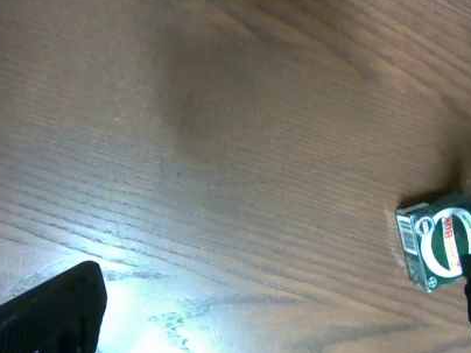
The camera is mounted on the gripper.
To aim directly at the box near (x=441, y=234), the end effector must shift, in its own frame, down.
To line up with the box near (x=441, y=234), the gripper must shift right.
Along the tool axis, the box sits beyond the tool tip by 6.6 inches.
